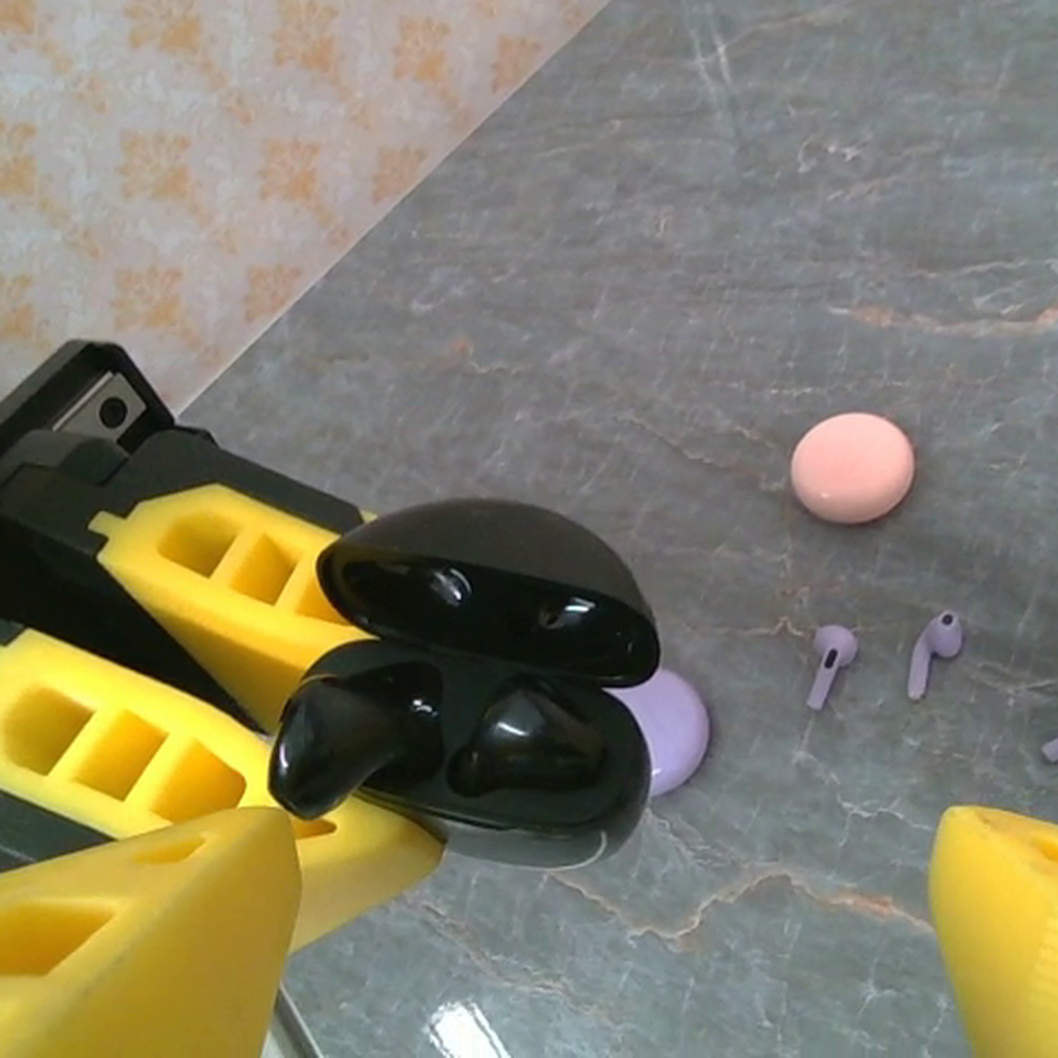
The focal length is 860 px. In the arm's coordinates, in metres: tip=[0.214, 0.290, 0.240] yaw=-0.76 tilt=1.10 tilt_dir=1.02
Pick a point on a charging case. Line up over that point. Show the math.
Charging case: at (538, 823)
Going straight down, the gripper lands at: (887, 1016)
Offset right in the image ≈ -0.013 m
Offset up in the image ≈ 0.005 m
Image right, in the arm's axes = (cos(yaw), sin(yaw)) = (cos(-0.76), sin(-0.76)) = (0.725, -0.689)
Image up, in the arm's axes = (-sin(yaw), cos(yaw)) = (0.689, 0.725)
Move = offset right · image right + offset up · image up = -0.013 · (0.725, -0.689) + 0.005 · (0.689, 0.725) = (-0.006, 0.013) m
Target = tip + move = (0.214, 0.290) + (-0.006, 0.013) = (0.208, 0.303) m
Length of the move = √((-0.006)² + 0.013²) = 0.014 m
Already lined up (within 0.02 m)? 0.014 < 0.02, so yes
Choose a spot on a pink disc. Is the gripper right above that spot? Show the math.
Pink disc: at (856, 468)
Going straight down, the gripper lands at: (887, 1016)
Offset right in the image ≈ 0.024 m (measured parallel to the ground, though from here the point appears left of the landing spot)
Offset up in the image ≈ 0.190 m
Image right, in the arm's axes = (cos(yaw), sin(yaw)) = (cos(-0.76), sin(-0.76)) = (0.725, -0.689)
Image up, in the arm's axes = (-sin(yaw), cos(yaw)) = (0.689, 0.725)
Move = offset right · image right + offset up · image up = 0.024 · (0.725, -0.689) + 0.190 · (0.689, 0.725) = (0.148, 0.121) m
Target = tip + move = (0.214, 0.290) + (0.148, 0.121) = (0.362, 0.411) m
Length of the move = √(0.148² + 0.121²) = 0.191 m
Lined up (within 0.02 m)? 0.191 ≥ 0.02, so no
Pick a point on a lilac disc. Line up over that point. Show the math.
Lilac disc: at (668, 730)
Going straight down, the gripper lands at: (887, 1016)
Offset right in the image ≈ -0.061 m
Offset up in the image ≈ 0.094 m
Image right, in the arm's axes = (cos(yaw), sin(yaw)) = (cos(-0.76), sin(-0.76)) = (0.725, -0.689)
Image up, in the arm's axes = (-sin(yaw), cos(yaw)) = (0.689, 0.725)
Move = offset right · image right + offset up · image up = -0.061 · (0.725, -0.689) + 0.094 · (0.689, 0.725) = (0.021, 0.110) m
Target = tip + move = (0.214, 0.290) + (0.021, 0.110) = (0.235, 0.400) m
Length of the move = √(0.021² + 0.110²) = 0.112 m
Already lined up (within 0.02 m)? 0.112 ≥ 0.02, so no
